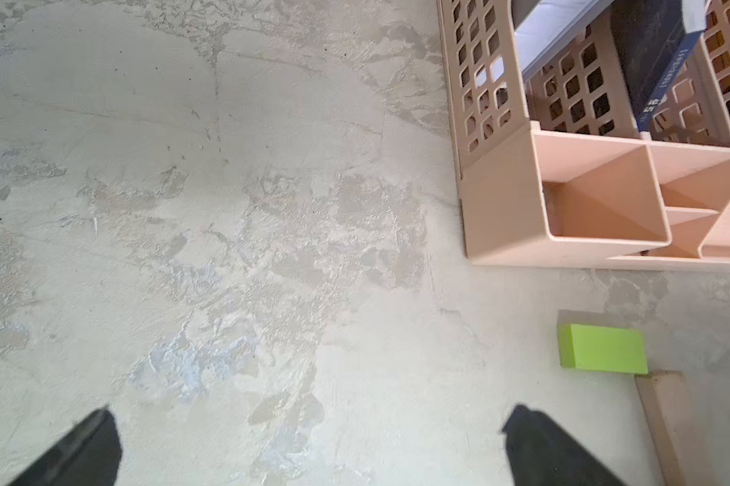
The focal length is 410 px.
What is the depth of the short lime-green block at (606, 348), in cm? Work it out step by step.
Physical span ≈ 6.4 cm
Edge pixels: (559, 345), (644, 351)
Span in pixels = √((644 − 559)² + (351 − 345)²) = 85 px
Depth = focal length × physical span / span in pixels = 410 × 6.4 / 85 = 30.9 cm
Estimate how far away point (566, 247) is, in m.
0.252
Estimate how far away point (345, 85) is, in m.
0.341
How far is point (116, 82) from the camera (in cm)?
30.7
